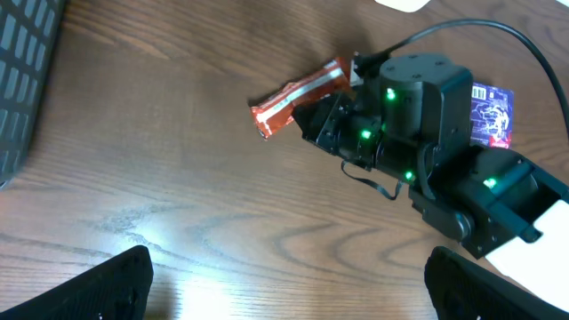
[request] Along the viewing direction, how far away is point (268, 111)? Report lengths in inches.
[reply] 15.7
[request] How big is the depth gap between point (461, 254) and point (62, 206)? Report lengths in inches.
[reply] 7.5
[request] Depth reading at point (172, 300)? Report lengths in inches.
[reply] 14.8
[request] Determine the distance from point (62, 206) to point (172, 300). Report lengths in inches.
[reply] 6.9
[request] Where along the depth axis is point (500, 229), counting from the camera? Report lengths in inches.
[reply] 8.4
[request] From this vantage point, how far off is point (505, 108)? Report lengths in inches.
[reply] 19.1
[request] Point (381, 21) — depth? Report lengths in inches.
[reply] 18.7
